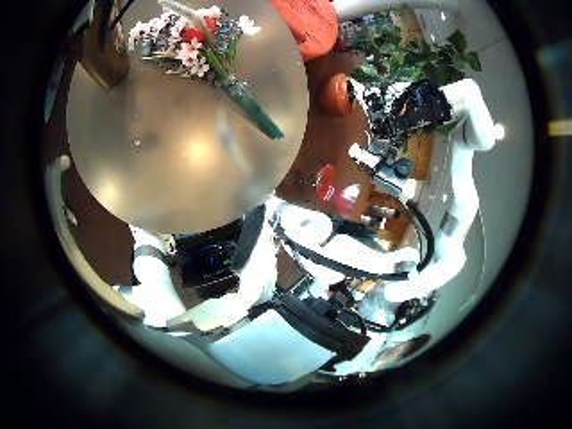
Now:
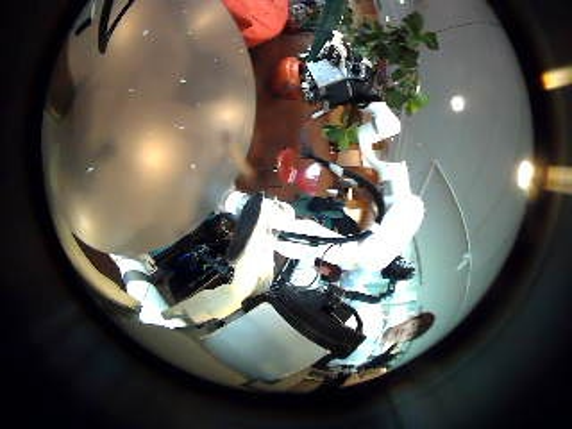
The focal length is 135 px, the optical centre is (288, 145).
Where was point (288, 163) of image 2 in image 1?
[327, 180]
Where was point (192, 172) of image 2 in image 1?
[234, 173]
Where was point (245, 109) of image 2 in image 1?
[299, 122]
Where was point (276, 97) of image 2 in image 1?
[322, 112]
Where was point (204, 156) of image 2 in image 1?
[251, 159]
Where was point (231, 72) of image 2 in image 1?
[286, 83]
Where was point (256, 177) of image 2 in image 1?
[293, 189]
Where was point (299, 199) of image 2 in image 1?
[332, 219]
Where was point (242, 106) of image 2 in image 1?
[293, 117]
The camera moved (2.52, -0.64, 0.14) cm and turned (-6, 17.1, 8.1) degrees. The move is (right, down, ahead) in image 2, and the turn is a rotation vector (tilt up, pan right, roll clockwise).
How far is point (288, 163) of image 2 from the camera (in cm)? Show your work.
Same point in image 1: (327, 180)
Lens distortion: small
Without the rotation = (327, 180) rotated by (6, -17.1, -8.1) degrees = (289, 161)
Parallax in y = 161 − 163 = -2 px, too small to triangulate
Depth ≈ 172.3 cm
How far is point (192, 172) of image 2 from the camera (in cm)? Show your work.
Same point in image 1: (234, 173)
Lens distortion: too large to triangulate
Depth ≈ 34.1 cm
